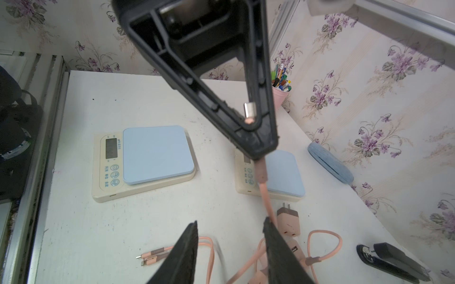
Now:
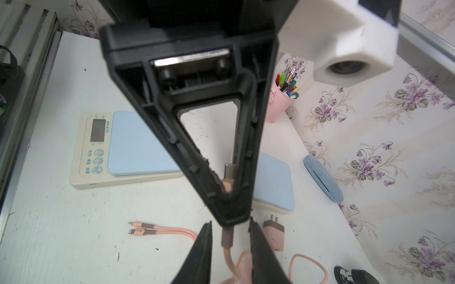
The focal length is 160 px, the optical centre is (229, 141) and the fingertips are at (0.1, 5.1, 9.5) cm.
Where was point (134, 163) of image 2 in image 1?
[147, 171]
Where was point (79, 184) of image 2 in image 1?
[101, 196]
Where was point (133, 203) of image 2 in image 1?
[150, 208]
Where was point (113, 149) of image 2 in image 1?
[127, 161]
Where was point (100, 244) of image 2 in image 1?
[126, 248]
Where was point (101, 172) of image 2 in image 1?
[119, 184]
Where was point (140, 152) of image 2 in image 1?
[151, 160]
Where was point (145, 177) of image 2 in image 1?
[158, 183]
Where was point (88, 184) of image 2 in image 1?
[109, 195]
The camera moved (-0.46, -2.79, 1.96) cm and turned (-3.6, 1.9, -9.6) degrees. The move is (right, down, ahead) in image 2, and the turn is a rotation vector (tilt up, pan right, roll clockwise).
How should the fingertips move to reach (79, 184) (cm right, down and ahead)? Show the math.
Same point in image 1: (101, 196)
Lens distortion: small
Without the rotation = (101, 196) rotated by (3.6, -1.9, 9.6) degrees = (87, 164)
Shift in y = 164 − 184 = -20 px
Pixels from centre = 164 − 141 = 23 px
Depth = (focal length × move down − pixels from centre × move ahead) / shift = (160 × (-2.79) − 23 × 1.96) / (-20) = (-446.4 − 45.08) / (-20) = -491.48 / (-20) = 24.6 cm
Right of the camera ≈ -23.1 cm
Down from the camera ≈ 6.2 cm
Offset = (right, down, depth) − fingertips = (-23.1, 6.2, 24.6) − (0.1, 5.1, 9.5) = (-23.2, 1.1, 15.1) cm
If I closed now, would that point be between the fingertips? no
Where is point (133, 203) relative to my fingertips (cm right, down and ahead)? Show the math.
Same point in image 1: (150, 208)
Lens distortion: small
Without the rotation = (150, 208) rotated by (3.6, -1.9, 9.6) degrees = (136, 183)
Shift in y = 183 − 203 = -20 px
Pixels from centre = 183 − 141 = 42 px
Depth = (focal length × move down − pixels from centre × move ahead) / shift = (160 × (-2.79) − 42 × 1.96) / (-20) = (-446.4 − 82.32) / (-20) = -528.72 / (-20) = 26.4 cm
Right of the camera ≈ -15.9 cm
Down from the camera ≈ 9.6 cm
Offset = (right, down, depth) − fingertips = (-15.9, 9.6, 26.4) − (0.1, 5.1, 9.5) = (-16.0, 4.5, 16.9) cm
If I closed now, would that point be between the fingertips? no
